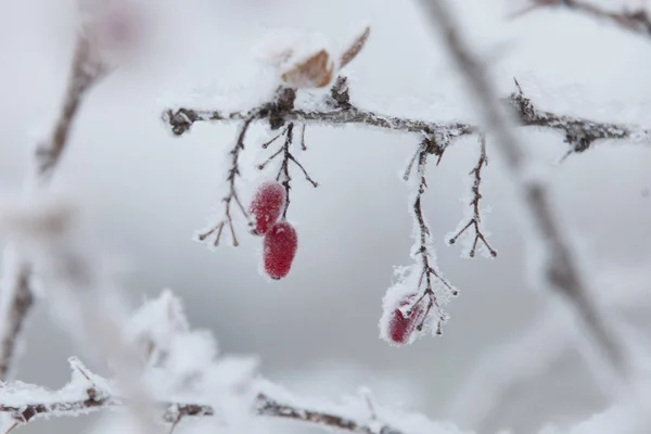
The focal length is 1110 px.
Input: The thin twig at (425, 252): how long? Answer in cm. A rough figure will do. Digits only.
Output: 3
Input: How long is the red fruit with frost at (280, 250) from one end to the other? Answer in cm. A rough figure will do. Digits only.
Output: 1
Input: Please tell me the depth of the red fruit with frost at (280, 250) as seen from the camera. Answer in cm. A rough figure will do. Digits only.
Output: 20
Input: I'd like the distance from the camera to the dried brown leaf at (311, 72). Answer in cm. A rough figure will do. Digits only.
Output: 17
